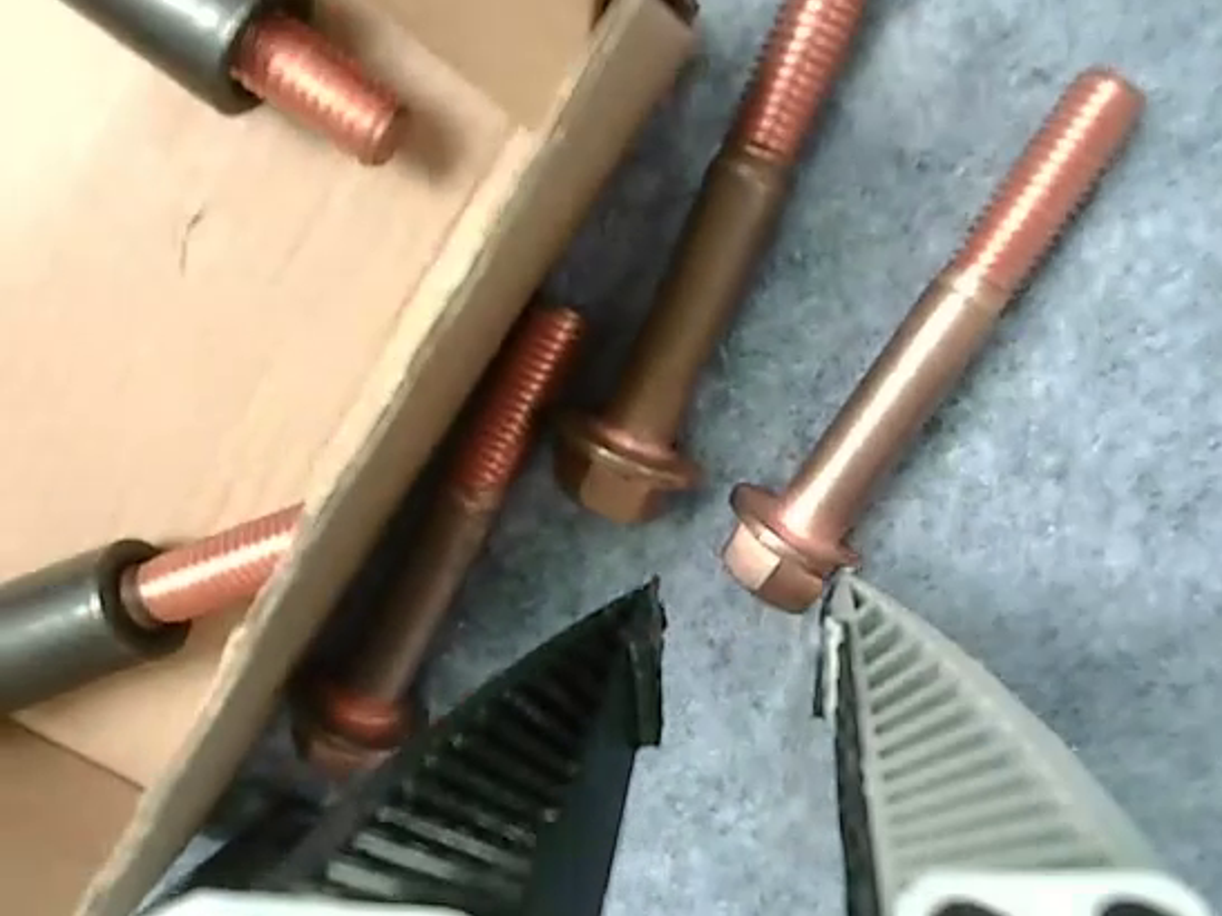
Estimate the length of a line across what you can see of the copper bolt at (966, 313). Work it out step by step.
Actual size ≈ 7.6 cm
Edge pixels: (742, 585), (1143, 101)
Size in the image = √((1143 - 742)² + (585 - 101)²) = 629 px
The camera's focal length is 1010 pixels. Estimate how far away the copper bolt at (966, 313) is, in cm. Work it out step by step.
Distance = focal length × actual size / size in the image = 1010 × 7.6 / 629 = 12.2 cm
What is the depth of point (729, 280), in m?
0.124
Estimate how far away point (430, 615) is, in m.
0.142
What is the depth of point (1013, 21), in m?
0.120
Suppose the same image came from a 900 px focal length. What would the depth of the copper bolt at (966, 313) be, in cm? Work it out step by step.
Distance = focal length × actual size / size in the image = 900 × 7.6 / 629 = 10.9 cm
